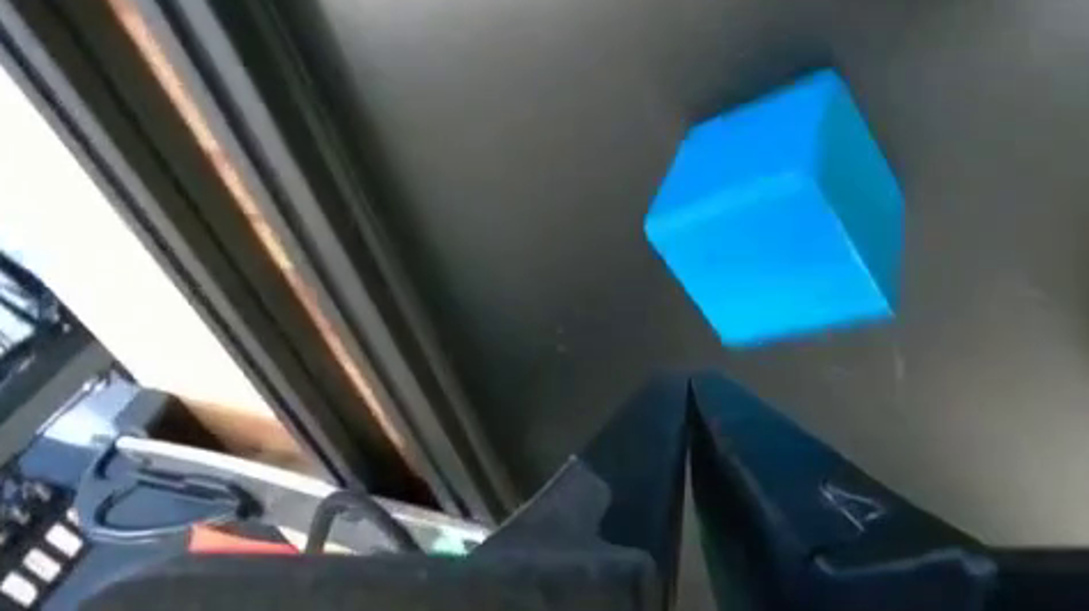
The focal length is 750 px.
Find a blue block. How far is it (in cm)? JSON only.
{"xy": [777, 205], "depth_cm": 10.5}
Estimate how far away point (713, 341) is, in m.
0.17
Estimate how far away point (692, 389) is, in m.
0.10
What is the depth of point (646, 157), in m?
0.14
